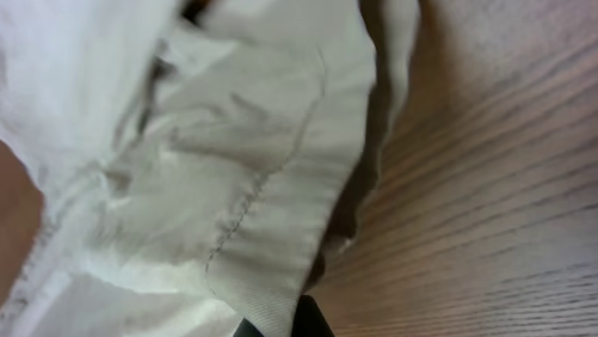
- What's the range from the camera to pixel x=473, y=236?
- about 21.5 cm
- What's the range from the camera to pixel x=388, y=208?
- about 23.7 cm
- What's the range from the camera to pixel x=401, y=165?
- about 22.4 cm
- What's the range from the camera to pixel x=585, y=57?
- about 16.5 cm
